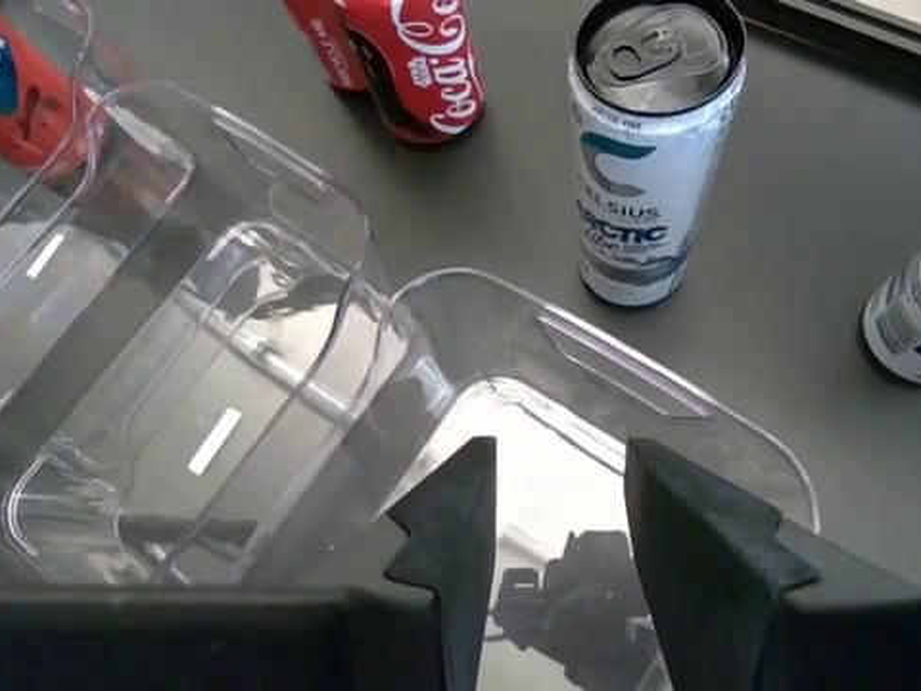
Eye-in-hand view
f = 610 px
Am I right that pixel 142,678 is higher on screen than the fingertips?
No.

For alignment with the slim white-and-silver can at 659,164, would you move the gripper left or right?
Right, I think.

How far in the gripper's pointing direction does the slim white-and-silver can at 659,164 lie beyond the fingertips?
12.1 cm in the pointing direction.

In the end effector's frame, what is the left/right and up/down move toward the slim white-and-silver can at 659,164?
Move 4.2 cm right and 4.2 cm up.

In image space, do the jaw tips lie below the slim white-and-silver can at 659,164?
Yes.

